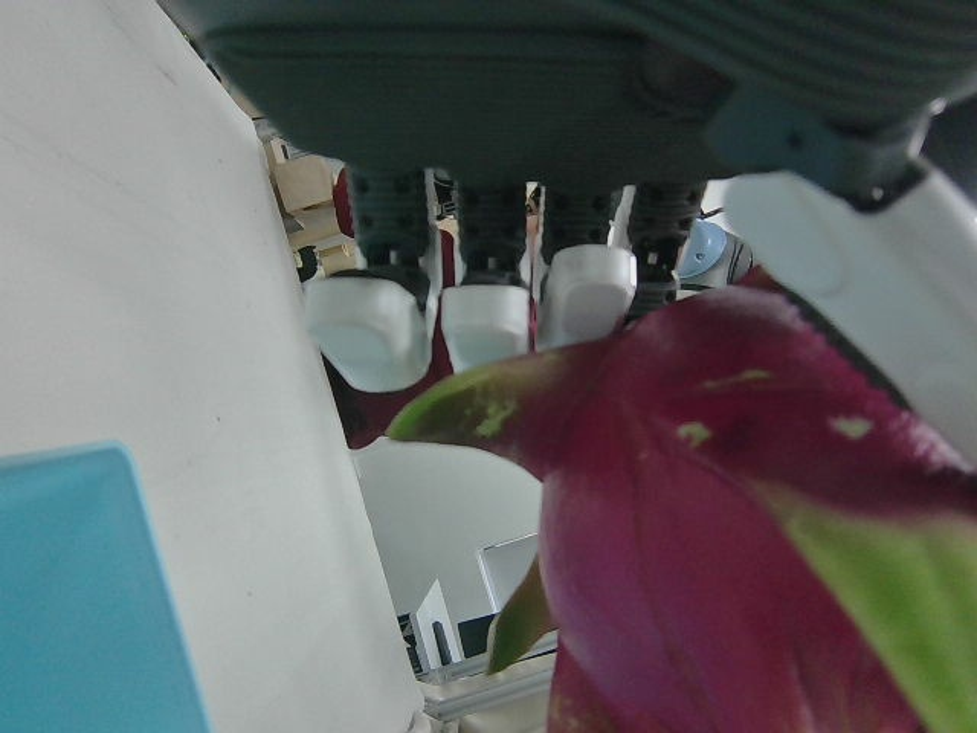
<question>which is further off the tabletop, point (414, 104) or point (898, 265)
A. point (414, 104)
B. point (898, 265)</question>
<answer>B</answer>
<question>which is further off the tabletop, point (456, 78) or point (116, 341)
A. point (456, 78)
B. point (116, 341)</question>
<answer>A</answer>
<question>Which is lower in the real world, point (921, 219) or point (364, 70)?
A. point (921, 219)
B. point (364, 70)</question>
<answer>B</answer>
